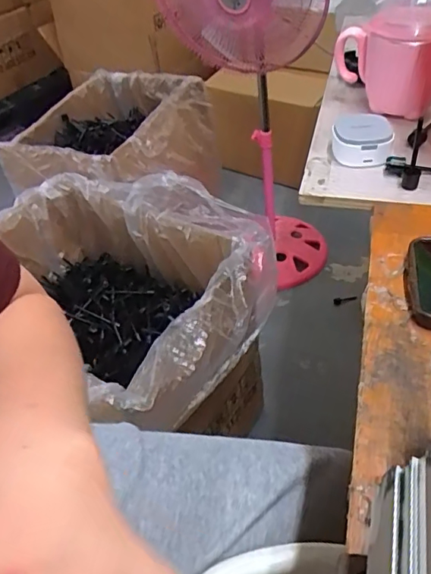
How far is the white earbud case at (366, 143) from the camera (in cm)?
47.4
